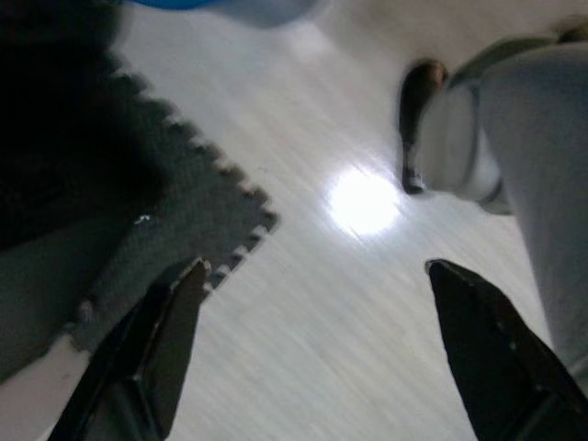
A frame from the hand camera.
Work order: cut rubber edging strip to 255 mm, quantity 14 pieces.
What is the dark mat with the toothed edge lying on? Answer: The mat is lying on the pale, shiny floor.
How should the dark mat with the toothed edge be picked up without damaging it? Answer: Lift it gently by a broad part of its edge so the teeth don't tear.
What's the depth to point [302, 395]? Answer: 74.1 cm
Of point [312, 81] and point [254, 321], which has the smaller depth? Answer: point [312, 81]
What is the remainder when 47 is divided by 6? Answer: Five
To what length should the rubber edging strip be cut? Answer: The rubber edging strip should be cut to 255 mm.
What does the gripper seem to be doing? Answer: Moving around with nothing grasped
